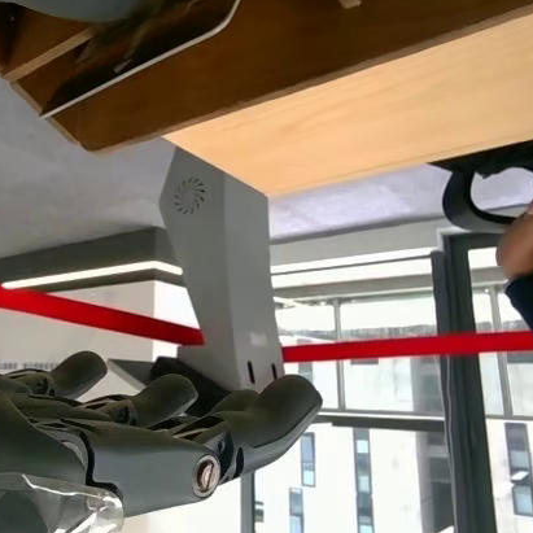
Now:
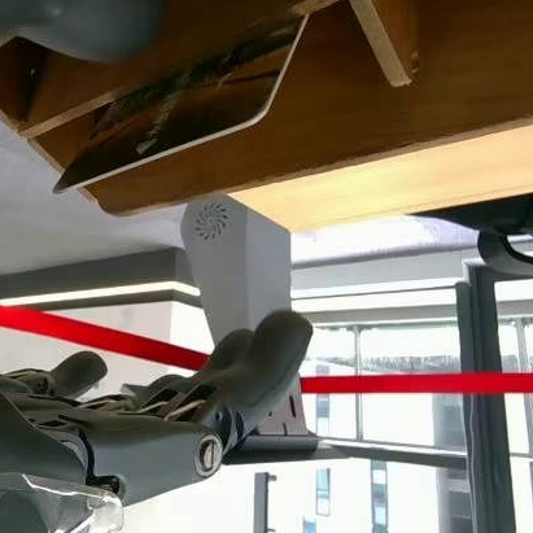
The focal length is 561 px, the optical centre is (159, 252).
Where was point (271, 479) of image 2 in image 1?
hidden
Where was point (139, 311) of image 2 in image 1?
[122, 291]
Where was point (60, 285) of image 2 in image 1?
[41, 270]
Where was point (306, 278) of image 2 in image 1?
[285, 253]
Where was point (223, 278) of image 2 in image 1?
[203, 253]
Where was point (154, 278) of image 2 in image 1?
[136, 258]
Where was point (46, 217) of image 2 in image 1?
[27, 201]
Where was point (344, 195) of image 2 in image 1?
[317, 156]
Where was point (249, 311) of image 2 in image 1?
[230, 288]
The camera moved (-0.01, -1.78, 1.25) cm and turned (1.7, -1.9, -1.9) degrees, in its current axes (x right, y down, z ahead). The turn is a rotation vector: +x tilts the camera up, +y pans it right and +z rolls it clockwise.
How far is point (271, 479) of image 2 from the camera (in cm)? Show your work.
In image 1: hidden, so can't triangulate
Depth ≈ 426.7 cm
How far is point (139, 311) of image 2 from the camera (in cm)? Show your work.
In image 1: (122, 291)
Lens distortion: small
Corrected for the turn = (122, 291) rotated by (-1.7, 1.9, 1.9) degrees = (139, 307)
Disparity in y = 307 - 311 = -4 px, too small to triangulate
Depth ≈ 376.5 cm
